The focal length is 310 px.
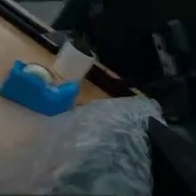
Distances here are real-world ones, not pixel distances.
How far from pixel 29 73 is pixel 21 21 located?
14.08 inches

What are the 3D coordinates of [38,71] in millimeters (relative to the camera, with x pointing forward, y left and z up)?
(518, 98, 44)

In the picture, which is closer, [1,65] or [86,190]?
[86,190]

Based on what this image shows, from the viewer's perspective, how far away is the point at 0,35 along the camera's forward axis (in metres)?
0.71

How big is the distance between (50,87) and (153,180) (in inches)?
17.58

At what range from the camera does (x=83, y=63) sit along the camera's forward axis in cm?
69.0

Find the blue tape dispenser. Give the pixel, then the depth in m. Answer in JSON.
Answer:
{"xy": [39, 86], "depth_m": 0.506}

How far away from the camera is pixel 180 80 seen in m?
0.30

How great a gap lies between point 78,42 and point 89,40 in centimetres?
8.0

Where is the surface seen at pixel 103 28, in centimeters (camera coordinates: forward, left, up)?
(76.5, -1.3, 17.4)

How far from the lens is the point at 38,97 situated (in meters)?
0.51

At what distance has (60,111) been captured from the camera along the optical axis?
0.53 meters

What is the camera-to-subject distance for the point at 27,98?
1.681 ft

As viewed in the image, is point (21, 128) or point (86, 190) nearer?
point (86, 190)

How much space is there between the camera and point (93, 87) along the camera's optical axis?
2.514ft

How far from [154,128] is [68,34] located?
2.699ft

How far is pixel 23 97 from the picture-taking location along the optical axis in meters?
0.51
